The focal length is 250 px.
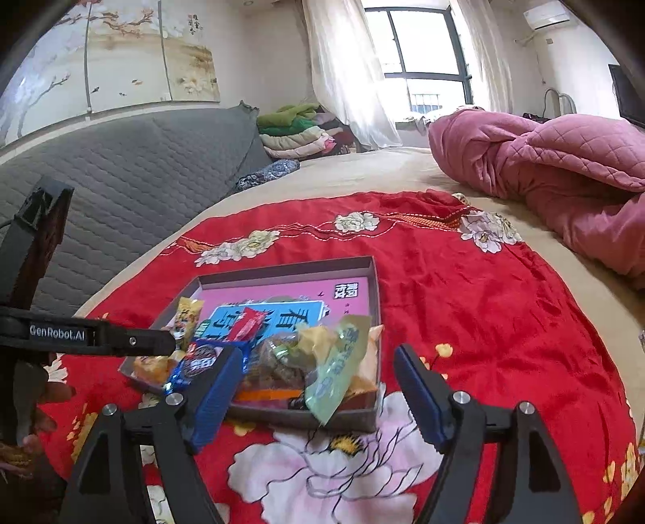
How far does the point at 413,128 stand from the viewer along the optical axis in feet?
7.401

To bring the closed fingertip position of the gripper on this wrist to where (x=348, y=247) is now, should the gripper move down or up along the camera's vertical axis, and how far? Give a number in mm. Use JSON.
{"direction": "up", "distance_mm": 97}

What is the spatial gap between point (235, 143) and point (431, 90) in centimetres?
294.1

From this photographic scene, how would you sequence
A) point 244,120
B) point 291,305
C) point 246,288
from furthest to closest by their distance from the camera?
point 244,120
point 246,288
point 291,305

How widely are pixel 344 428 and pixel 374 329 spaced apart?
8.5cm

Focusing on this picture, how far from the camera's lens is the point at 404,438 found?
0.148 m

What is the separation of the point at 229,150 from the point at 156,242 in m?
0.812

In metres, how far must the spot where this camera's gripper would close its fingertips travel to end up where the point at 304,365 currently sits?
0.064

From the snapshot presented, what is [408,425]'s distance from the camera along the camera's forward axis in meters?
0.159

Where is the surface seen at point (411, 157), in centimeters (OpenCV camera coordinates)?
(49.4, -67.2, 115.2)

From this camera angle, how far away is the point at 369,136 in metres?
2.239

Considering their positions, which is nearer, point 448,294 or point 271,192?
point 448,294

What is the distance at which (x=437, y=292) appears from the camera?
27.5 centimetres

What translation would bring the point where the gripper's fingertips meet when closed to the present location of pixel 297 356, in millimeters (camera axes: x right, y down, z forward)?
(-19, 22, 61)

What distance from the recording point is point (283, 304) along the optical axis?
1.088 ft

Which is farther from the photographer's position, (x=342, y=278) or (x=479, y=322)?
(x=342, y=278)

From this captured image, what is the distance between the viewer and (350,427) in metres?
0.165

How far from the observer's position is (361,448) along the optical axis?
0.153m

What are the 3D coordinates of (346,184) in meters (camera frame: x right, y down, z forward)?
(0.096, -0.343, 0.823)

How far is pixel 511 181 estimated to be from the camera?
46.7 centimetres

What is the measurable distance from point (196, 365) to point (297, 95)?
9.590 ft

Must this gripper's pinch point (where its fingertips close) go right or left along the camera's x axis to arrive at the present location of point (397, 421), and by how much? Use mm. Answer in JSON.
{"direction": "right", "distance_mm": 60}

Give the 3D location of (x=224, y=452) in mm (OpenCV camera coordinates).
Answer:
(-82, 146, 165)

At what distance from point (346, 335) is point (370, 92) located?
8.959 ft

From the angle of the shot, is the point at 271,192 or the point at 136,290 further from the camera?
the point at 271,192

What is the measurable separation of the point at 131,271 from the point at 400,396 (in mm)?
772

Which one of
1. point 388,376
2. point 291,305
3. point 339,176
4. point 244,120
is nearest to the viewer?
point 388,376
